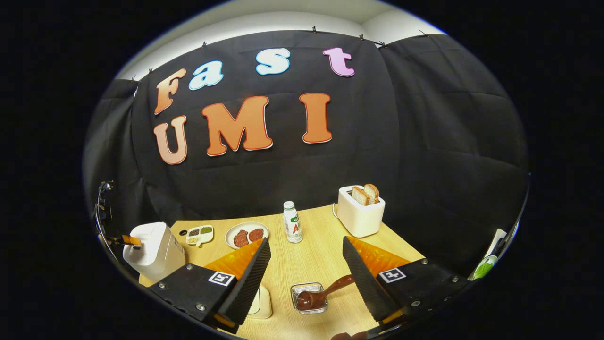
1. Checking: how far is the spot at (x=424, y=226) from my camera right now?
~63.4 cm
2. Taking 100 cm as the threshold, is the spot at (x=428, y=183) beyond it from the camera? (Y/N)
N
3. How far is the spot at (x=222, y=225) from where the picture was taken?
~69.8 cm
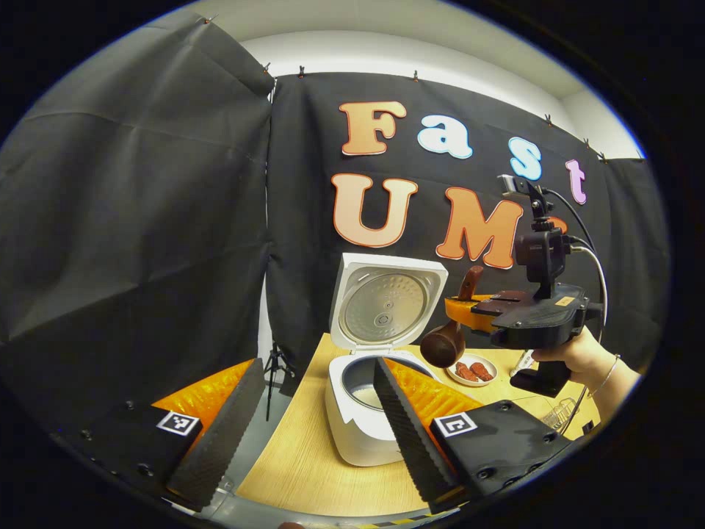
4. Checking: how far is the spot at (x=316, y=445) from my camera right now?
~33.2 cm
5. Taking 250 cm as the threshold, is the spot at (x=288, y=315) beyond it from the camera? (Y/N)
N
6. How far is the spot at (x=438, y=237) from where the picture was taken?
~89.0 cm
